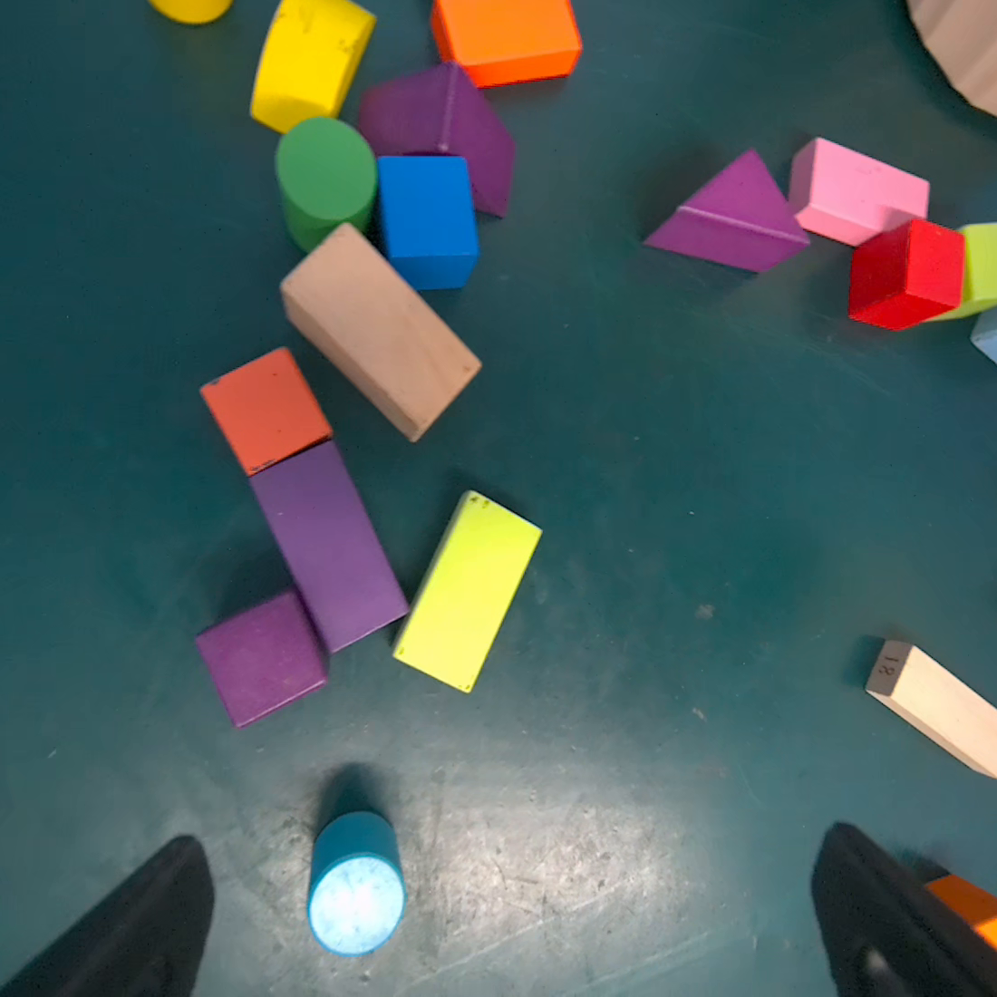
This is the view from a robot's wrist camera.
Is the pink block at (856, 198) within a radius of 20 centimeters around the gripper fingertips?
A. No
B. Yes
A
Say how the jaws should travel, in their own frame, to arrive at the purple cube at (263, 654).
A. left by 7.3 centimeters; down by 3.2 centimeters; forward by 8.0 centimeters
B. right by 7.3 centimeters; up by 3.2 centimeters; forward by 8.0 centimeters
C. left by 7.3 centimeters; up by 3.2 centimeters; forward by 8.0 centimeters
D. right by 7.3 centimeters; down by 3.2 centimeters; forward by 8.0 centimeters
A
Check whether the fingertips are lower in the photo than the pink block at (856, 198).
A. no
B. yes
B
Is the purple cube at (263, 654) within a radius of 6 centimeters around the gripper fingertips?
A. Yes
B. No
B
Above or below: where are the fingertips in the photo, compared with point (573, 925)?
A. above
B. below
A
